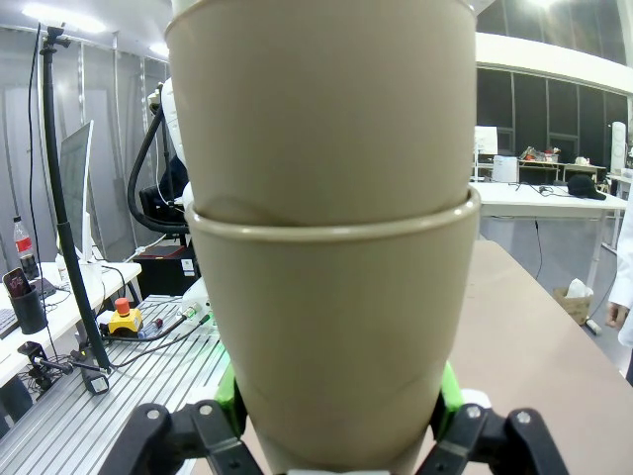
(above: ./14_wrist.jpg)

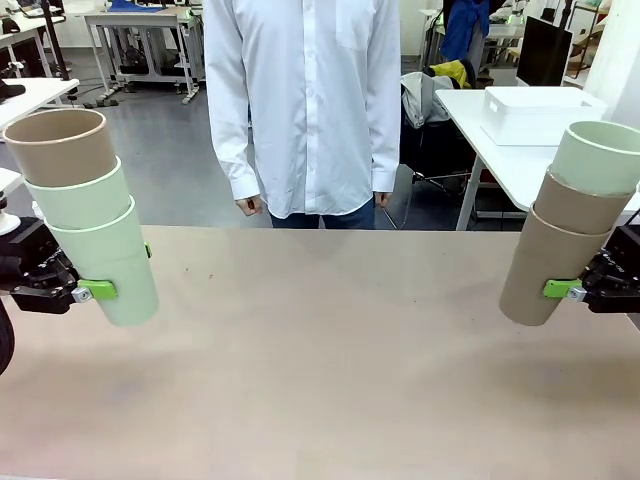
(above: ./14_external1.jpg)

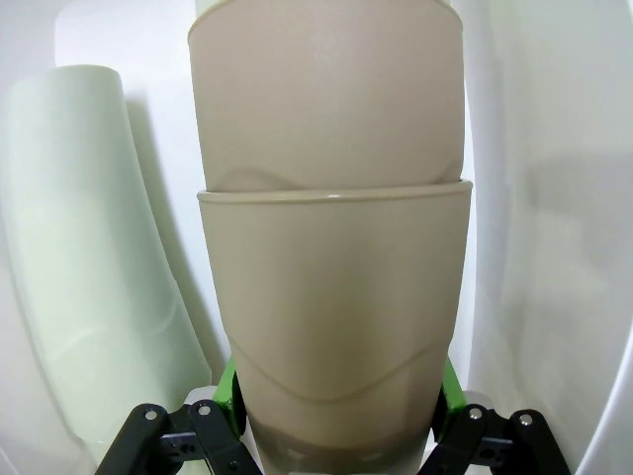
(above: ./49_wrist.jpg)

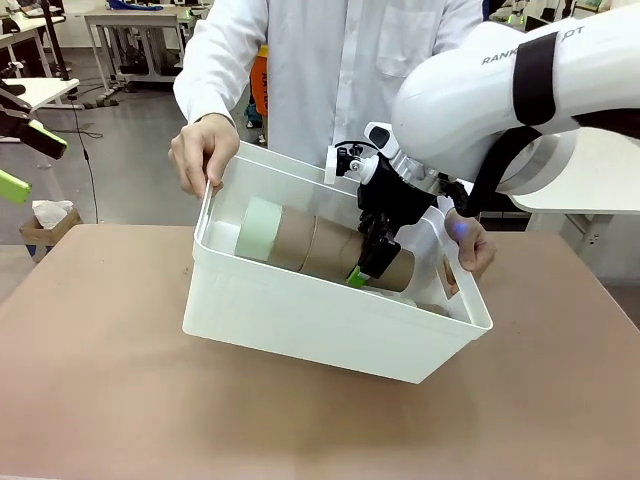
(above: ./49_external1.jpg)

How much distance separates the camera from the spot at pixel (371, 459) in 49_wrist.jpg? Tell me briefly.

0.09 meters from the camera.

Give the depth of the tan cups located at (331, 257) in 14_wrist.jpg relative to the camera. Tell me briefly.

Estimated at 0.06 meters.

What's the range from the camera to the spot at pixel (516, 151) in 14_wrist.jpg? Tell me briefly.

It's roughly 5.80 meters from the lens.

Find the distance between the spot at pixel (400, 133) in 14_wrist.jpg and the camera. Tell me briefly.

The spot at pixel (400, 133) in 14_wrist.jpg sits about 0.06 meters away.

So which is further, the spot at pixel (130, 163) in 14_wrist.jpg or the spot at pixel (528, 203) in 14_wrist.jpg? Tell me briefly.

The farther one is the spot at pixel (130, 163) in 14_wrist.jpg.

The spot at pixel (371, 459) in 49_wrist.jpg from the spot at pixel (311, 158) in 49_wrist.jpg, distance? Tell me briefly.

It comes to 0.08 meters.

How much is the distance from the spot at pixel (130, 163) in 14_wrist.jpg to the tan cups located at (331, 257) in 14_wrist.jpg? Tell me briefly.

roughly 4.28 meters

